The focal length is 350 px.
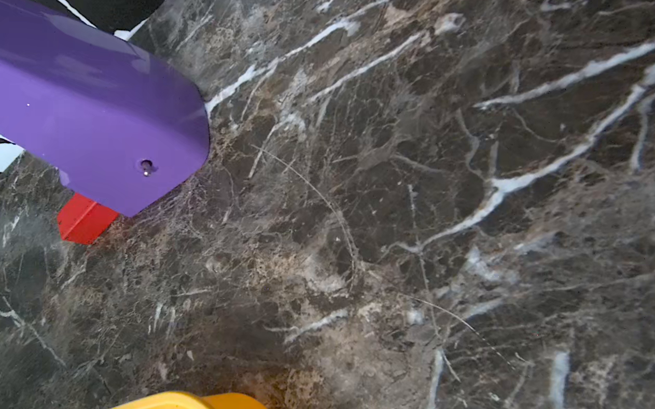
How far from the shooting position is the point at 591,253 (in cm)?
18.1

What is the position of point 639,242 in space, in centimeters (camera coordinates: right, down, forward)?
(14.0, 1.7, 17.7)

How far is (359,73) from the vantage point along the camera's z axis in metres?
0.253

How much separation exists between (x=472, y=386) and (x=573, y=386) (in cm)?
4.2

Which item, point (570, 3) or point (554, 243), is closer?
point (554, 243)

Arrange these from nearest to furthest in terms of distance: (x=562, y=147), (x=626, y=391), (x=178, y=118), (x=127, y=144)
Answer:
(x=626, y=391), (x=562, y=147), (x=127, y=144), (x=178, y=118)

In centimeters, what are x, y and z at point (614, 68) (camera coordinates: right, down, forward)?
(14.0, -6.2, 19.9)

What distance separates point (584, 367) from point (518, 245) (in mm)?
58

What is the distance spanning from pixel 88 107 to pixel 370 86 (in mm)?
184

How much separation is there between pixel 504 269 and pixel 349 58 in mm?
163

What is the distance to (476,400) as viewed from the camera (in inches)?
7.13

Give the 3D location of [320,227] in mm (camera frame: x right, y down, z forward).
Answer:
(-6, 15, 236)

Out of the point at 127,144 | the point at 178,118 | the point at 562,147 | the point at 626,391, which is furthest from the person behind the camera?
the point at 178,118

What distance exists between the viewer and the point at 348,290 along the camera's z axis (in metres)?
0.219

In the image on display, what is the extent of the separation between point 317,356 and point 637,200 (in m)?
0.177

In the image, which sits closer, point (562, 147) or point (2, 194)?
point (562, 147)

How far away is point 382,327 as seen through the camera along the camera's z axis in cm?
20.6

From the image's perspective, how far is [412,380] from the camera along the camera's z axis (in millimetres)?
193

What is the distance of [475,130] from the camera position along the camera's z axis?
0.707 ft

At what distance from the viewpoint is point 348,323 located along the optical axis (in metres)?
0.213

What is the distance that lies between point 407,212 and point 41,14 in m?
0.258

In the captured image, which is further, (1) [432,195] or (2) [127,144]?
(2) [127,144]

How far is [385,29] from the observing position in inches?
9.99
